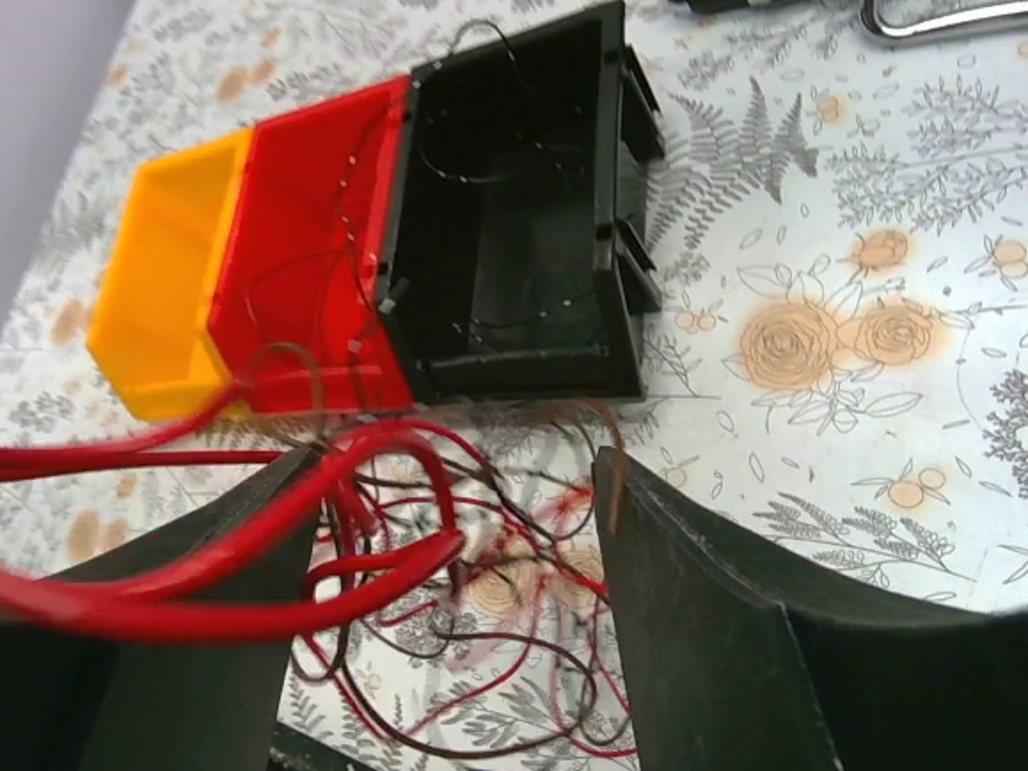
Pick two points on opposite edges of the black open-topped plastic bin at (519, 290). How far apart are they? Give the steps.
Actual size ≈ 17.7 cm
Edge pixels: (517, 398), (521, 33)
Apparent size = √((521 - 517)² + (398 - 33)²) = 365 px
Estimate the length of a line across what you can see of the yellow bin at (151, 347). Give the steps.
Actual size ≈ 18.4 cm
Edge pixels: (152, 420), (177, 153)
Apparent size = √((177 - 152)² + (420 - 153)²) = 268 px
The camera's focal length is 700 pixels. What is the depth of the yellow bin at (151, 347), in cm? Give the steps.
Distance from the camera = focal length × actual size / apparent size = 700 × 18.4 / 268 = 48.1 cm
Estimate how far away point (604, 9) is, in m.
0.320
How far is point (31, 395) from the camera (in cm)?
63.2
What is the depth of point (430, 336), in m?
0.361
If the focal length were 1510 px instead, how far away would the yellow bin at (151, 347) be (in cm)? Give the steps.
Distance from the camera = focal length × actual size / apparent size = 1510 × 18.4 / 268 = 103.7 cm
